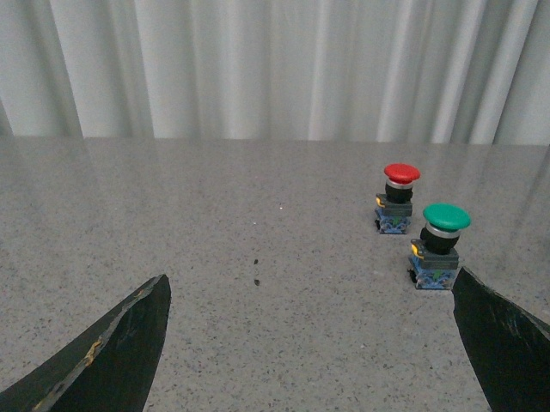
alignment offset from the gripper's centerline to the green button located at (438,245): right 135 mm and down 106 mm
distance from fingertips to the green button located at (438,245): 239 mm
